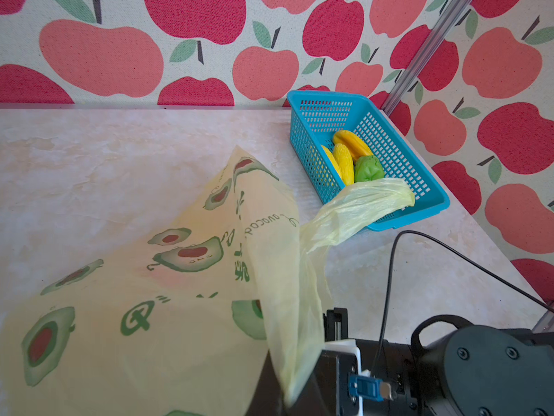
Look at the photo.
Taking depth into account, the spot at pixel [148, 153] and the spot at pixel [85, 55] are 0.194 m apart.
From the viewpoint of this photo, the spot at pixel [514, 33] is 0.550 m away.
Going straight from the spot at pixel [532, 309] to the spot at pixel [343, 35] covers 0.774 m.
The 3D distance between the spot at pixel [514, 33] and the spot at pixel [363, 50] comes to 0.359 m.
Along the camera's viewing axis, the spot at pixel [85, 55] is 0.436 m out.
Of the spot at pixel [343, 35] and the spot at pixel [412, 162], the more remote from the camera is the spot at pixel [343, 35].
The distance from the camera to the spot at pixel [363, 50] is 0.663 m.
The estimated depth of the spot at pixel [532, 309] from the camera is 0.515 m.
